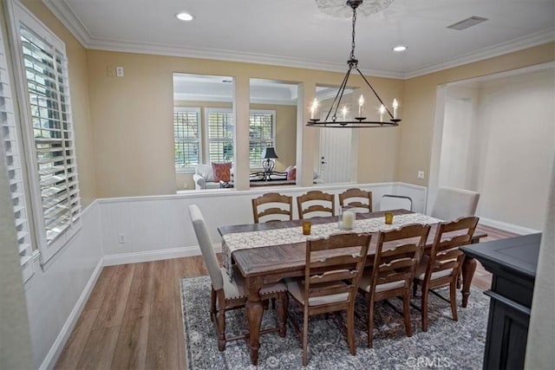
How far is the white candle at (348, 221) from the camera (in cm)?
266.0
